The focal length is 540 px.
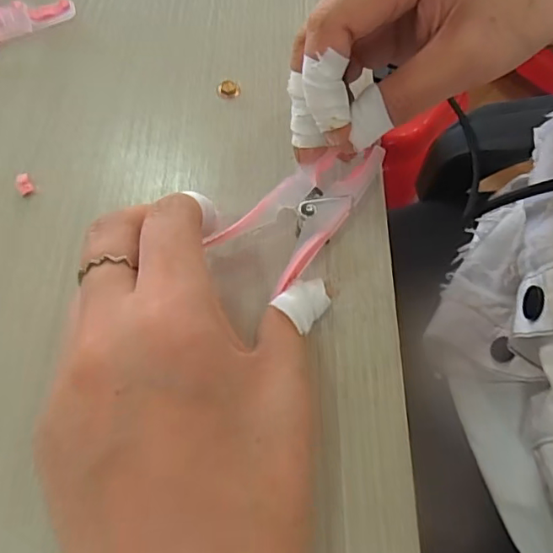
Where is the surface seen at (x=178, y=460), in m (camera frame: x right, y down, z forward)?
(-0.024, 0.042, 0.141)

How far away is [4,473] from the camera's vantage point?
0.201 metres

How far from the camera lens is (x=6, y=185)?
24.2cm

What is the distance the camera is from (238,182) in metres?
0.246

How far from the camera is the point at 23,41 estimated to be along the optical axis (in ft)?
0.890

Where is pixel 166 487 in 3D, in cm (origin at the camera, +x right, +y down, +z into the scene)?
(-2.7, 4.8, 14.1)

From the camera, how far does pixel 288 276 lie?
207 mm

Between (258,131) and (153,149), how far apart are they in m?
0.052

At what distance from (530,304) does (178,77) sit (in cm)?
20.2

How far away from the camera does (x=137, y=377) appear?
14.3 cm

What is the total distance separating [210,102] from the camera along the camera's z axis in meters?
0.263

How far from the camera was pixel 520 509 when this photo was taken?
0.907 ft

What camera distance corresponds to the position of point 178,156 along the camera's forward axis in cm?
25.0

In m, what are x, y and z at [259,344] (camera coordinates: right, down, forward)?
(-0.006, 0.019, 0.180)
